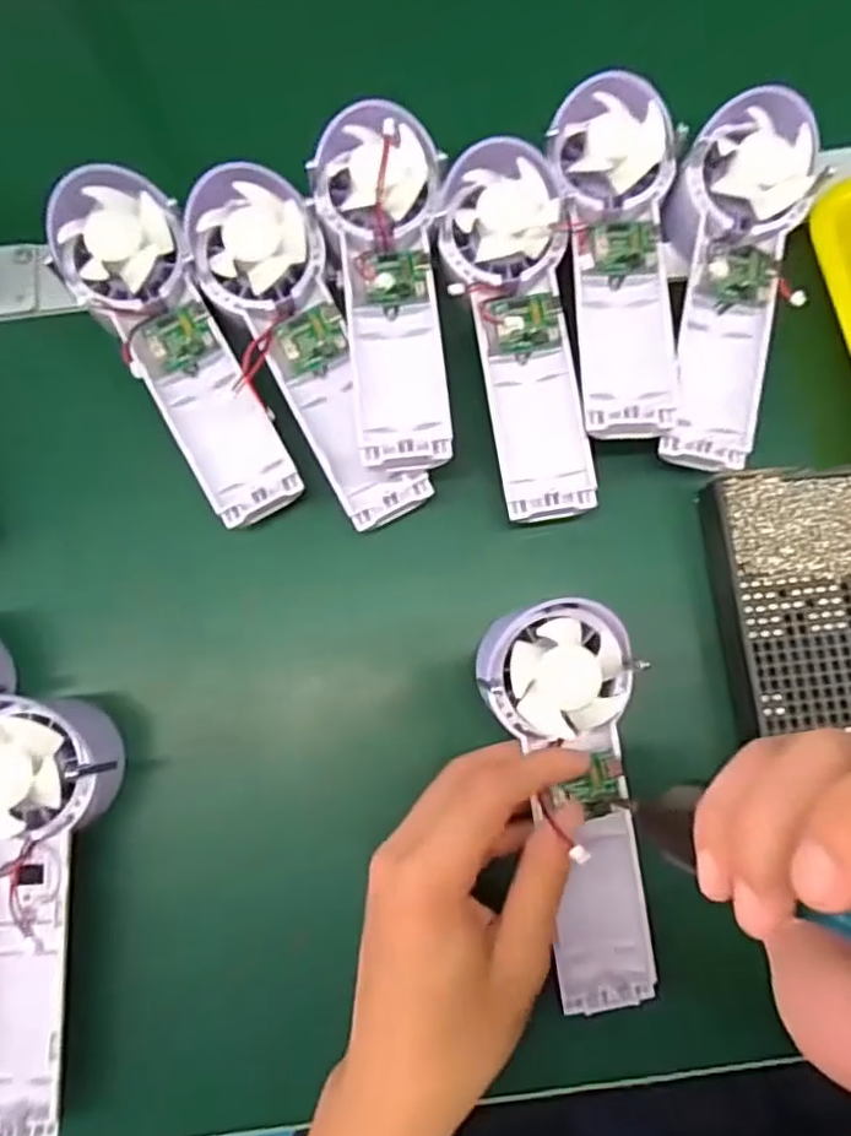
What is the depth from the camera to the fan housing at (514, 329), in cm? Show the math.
Edges: (480, 141), (575, 517)
True span parallel to the image plane ≈ 18.2 cm
Span in pixels = sqrt((575 - 480)^2 + (517 - 141)^2) = 388 px
Focal length ≈ 710 px
Distance = focal length * true span / span in pixels = 710 * 18.2 / 388 = 33.3 cm
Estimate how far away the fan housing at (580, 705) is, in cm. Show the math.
Edges: (543, 602), (649, 1000)
True span parallel to the image plane ≈ 17.9 cm
Span in pixels = sqrt((649 - 543)^2 + (1000 - 602)^2) = 412 px
Distance = focal length * true span / span in pixels = 710 * 17.9 / 412 = 30.8 cm
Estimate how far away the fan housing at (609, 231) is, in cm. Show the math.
Edges: (614, 69), (616, 440)
True span parallel to the image plane ≈ 17.6 cm
Span in pixels = sqrt((616 - 614)^2 + (440 - 69)^2) = 371 px
Distance = focal length * true span / span in pixels = 710 * 17.6 / 371 = 33.7 cm
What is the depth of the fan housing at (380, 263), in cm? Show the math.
Edges: (370, 98), (387, 467)
True span parallel to the image plane ≈ 17.5 cm
Span in pixels = sqrt((387 - 370)^2 + (467 - 98)^2) = 369 px
Distance = focal length * true span / span in pixels = 710 * 17.5 / 369 = 33.7 cm
